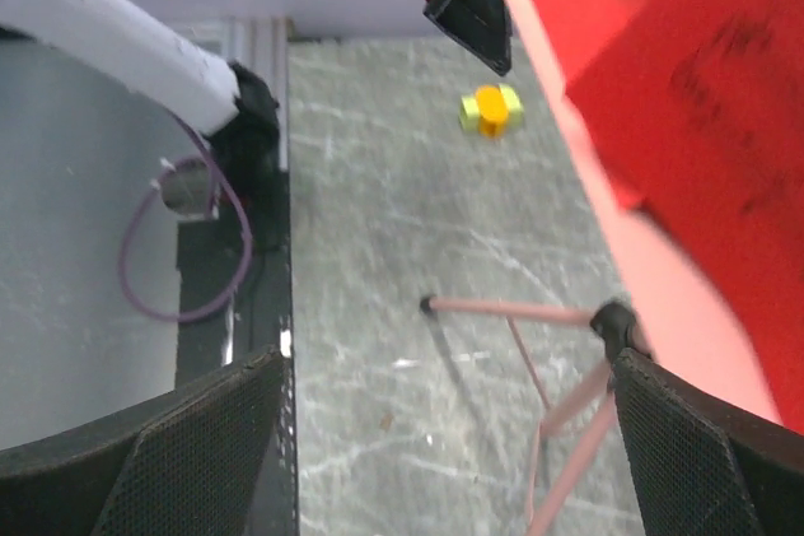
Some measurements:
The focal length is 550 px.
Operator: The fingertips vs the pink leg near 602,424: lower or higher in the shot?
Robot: higher
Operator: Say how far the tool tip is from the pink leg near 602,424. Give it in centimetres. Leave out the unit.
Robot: 23.8
